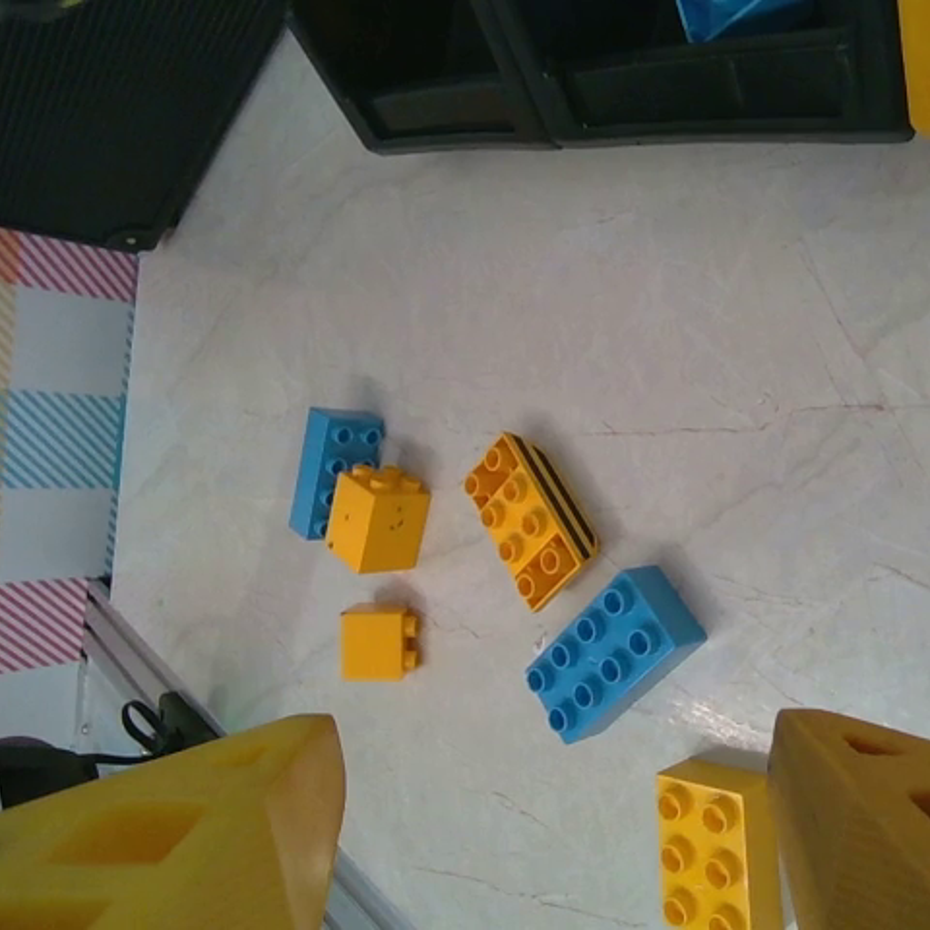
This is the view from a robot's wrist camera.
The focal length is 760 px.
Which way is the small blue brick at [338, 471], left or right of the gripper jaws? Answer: Left.
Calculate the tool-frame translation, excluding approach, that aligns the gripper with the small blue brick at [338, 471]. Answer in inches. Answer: Left 4.0 in, down 3.7 in.
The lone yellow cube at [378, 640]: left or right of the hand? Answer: Left.
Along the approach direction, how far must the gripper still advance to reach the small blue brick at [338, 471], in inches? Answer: 10.4 in.
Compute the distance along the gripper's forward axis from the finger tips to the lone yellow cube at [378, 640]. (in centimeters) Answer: 21.2 cm.
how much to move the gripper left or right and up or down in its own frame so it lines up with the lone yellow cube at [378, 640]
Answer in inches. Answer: Left 3.1 in, down 6.1 in.
